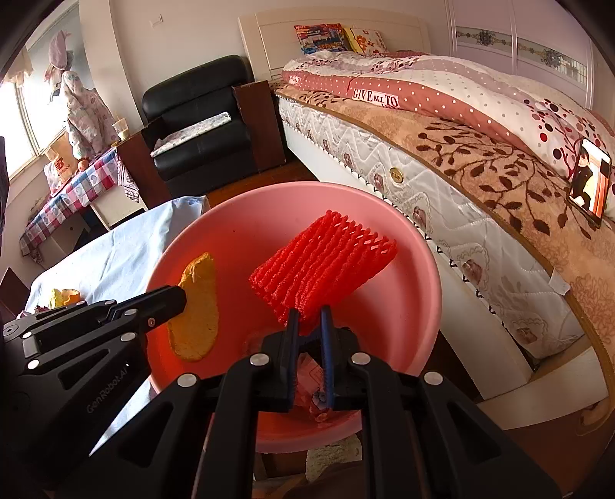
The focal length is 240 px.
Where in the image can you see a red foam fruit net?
(323, 261)

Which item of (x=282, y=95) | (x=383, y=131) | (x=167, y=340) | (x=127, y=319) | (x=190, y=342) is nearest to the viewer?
(x=127, y=319)

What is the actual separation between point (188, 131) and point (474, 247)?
146.9 centimetres

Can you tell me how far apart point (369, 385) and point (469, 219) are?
14.10 inches

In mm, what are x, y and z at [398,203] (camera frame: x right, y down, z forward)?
(202, -112, 503)

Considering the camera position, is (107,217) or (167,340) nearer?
(167,340)

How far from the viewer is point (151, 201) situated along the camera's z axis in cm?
118.2

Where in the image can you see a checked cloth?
(73, 192)

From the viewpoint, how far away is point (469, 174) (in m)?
0.275

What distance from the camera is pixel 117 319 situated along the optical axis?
0.083m

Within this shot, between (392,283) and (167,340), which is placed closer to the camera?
(167,340)

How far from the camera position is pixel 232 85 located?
4.272ft

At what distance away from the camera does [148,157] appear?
1.003 meters

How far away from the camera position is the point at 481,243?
0.301m

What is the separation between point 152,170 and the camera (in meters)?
1.057

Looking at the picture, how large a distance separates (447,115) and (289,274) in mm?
439

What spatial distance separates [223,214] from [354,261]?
0.487 feet

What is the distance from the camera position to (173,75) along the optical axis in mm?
1198

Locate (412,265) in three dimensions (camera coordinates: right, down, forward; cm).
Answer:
(7.6, 0.9, 16.1)
